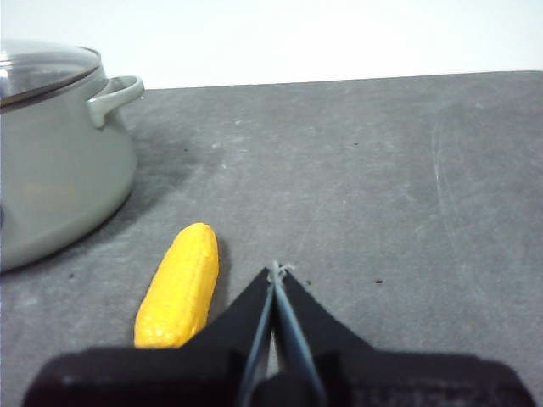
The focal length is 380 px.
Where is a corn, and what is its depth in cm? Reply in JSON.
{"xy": [174, 307], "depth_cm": 23.5}
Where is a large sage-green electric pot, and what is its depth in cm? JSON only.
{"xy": [69, 157], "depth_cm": 30.4}
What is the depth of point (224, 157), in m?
0.483
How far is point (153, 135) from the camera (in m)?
0.558
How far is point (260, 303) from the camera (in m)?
0.099
